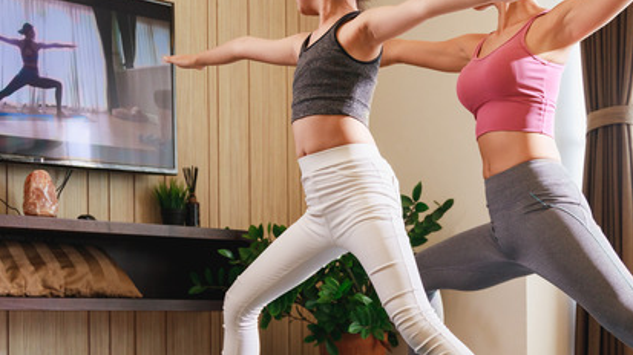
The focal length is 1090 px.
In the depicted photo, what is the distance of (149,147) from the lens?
14.3 feet

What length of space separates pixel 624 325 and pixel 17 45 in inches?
100

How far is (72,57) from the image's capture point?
13.6 ft

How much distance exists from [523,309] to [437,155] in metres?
0.78

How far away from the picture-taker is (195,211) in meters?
4.38

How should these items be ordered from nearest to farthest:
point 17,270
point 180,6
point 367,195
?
point 367,195
point 17,270
point 180,6

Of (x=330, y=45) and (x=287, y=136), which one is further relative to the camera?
(x=287, y=136)

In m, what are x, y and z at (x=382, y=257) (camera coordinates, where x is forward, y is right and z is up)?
(2.25, 0.14, -0.17)

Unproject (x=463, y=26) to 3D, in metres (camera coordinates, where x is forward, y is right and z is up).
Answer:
(4.48, 0.61, 0.62)

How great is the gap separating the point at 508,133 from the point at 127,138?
6.98ft

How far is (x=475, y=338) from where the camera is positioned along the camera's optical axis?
4342mm

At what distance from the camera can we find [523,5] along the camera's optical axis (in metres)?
2.73

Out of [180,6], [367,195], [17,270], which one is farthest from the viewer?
[180,6]

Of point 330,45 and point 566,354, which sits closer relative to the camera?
point 330,45

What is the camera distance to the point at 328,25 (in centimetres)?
246

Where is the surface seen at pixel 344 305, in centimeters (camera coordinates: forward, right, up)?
(420, 11, -49)

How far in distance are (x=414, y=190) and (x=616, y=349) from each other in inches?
38.1

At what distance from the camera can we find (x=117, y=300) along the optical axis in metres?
3.86

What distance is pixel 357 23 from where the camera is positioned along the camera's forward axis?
2.30m

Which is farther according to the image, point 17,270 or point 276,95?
point 276,95

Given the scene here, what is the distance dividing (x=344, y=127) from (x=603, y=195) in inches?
80.7

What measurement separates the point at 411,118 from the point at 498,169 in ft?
7.26

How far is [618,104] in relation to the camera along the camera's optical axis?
413cm
